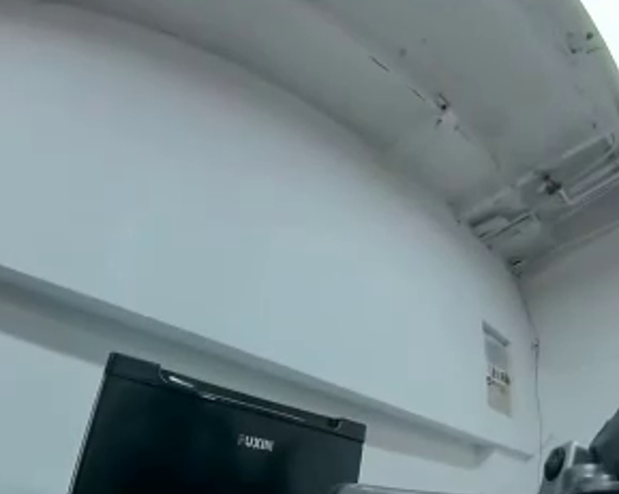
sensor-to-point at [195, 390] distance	0.332m
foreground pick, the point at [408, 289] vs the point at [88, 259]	The point at [88, 259]
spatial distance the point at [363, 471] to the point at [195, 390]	1.149m
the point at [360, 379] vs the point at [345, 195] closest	The point at [360, 379]
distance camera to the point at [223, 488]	0.292m
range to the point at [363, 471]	1.138m
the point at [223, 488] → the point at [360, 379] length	0.949m
